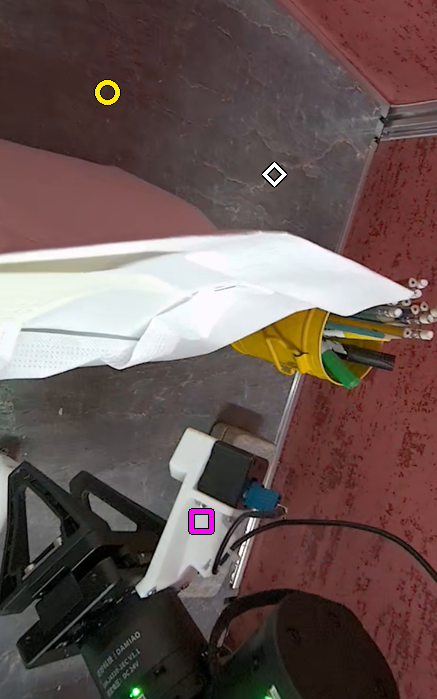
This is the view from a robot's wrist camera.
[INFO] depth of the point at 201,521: 29cm
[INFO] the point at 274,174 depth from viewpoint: 49cm
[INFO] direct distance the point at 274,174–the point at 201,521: 35cm
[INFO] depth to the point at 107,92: 35cm
